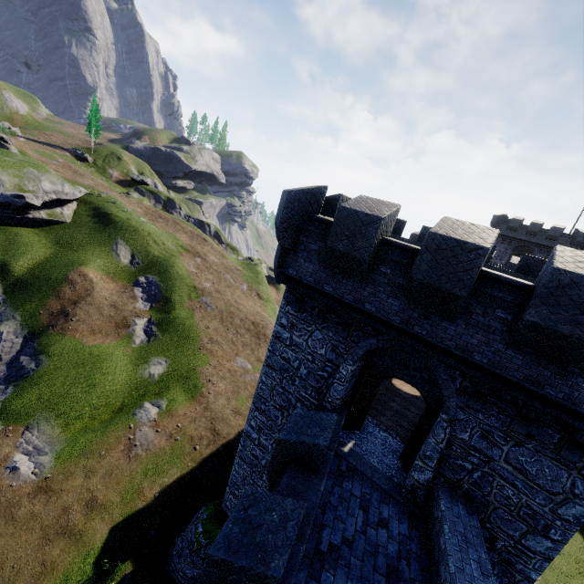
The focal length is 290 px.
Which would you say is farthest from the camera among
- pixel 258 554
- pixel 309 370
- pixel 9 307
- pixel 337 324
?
pixel 9 307

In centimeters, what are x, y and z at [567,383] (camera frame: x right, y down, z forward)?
(595, 198, 632)

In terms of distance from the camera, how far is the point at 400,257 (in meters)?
8.00

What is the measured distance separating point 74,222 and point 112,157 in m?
31.6

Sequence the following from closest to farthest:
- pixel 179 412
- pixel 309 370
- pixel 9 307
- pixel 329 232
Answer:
1. pixel 329 232
2. pixel 309 370
3. pixel 179 412
4. pixel 9 307

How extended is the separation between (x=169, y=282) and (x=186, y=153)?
5688cm

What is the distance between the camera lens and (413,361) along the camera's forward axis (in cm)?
969

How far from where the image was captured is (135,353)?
2738 centimetres

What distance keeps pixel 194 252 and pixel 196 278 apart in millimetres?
8144

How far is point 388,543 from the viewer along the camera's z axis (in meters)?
7.41

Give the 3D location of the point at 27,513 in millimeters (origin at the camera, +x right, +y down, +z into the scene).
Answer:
(-13443, 11261, 14859)

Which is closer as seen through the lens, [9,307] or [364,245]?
[364,245]

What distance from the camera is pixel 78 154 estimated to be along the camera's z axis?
55.8 metres

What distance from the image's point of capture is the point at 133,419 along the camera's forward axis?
20.9 metres

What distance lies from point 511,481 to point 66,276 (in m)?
38.5

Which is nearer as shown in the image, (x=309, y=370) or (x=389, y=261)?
(x=389, y=261)

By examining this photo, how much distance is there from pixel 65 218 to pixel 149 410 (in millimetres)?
29649

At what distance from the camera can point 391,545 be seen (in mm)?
7383

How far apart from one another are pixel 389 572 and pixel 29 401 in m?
25.2

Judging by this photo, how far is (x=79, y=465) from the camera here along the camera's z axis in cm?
1738

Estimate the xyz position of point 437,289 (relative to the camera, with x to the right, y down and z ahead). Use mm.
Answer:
(3569, -56, 7160)

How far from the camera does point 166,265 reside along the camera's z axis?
3825 centimetres
